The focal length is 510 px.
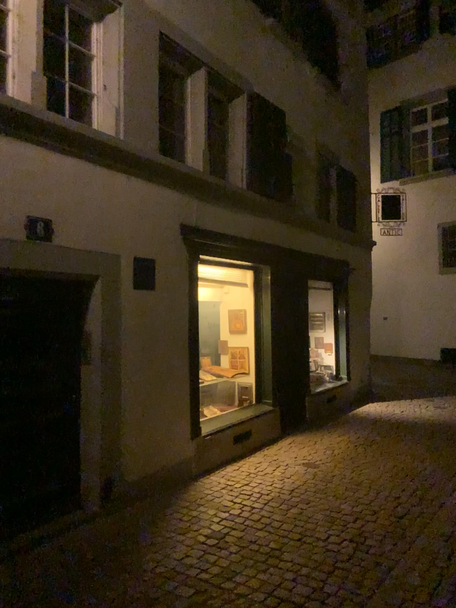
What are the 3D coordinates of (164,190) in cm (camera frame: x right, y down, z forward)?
(-59, -100, 473)

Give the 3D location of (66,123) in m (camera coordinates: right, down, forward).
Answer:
(-1.17, -1.27, 3.73)

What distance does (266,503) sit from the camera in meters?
4.23

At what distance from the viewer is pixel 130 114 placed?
439cm

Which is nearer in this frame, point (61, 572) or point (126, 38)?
point (61, 572)

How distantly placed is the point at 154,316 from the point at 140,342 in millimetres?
301

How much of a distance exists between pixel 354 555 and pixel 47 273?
9.46ft

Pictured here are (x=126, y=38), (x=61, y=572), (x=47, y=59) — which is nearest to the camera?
(x=61, y=572)

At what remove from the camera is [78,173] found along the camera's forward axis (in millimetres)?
3865

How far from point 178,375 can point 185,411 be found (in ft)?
1.14

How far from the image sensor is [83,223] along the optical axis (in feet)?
12.8

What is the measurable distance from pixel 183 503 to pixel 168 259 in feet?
7.06

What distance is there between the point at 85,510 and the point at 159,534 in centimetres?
67

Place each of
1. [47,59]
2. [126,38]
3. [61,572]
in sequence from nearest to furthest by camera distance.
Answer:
1. [61,572]
2. [47,59]
3. [126,38]

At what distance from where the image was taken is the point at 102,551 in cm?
341

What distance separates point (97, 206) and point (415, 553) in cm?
342

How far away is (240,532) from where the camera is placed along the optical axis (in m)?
3.73

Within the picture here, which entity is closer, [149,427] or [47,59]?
[47,59]

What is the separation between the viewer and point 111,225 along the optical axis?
4156mm

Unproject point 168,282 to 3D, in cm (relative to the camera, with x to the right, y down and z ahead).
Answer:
(-55, -14, 479)

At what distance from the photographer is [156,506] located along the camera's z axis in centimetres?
415

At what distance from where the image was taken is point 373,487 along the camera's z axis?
15.3ft
